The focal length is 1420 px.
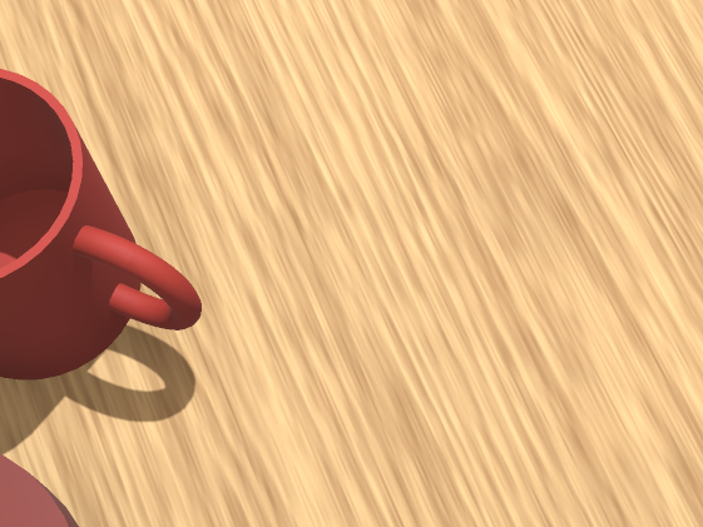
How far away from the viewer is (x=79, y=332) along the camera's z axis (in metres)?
0.492

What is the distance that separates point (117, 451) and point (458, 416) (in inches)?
4.72

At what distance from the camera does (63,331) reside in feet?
1.585

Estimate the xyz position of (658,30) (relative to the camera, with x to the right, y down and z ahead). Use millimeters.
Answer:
(120, -91, 552)

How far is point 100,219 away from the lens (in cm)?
46.5

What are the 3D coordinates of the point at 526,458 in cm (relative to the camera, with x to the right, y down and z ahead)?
(6.1, 6.8, 49.3)

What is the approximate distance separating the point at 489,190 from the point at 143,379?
0.144 metres

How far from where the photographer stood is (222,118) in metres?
0.549

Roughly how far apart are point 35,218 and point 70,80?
61 mm

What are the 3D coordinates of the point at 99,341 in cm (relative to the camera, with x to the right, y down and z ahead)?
(-8.9, 2.7, 50.8)

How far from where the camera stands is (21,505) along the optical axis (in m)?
0.473

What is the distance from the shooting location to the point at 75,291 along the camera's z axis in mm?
468

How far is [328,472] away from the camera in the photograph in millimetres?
495

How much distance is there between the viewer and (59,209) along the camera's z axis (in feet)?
1.753

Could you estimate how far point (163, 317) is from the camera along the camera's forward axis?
48.6cm
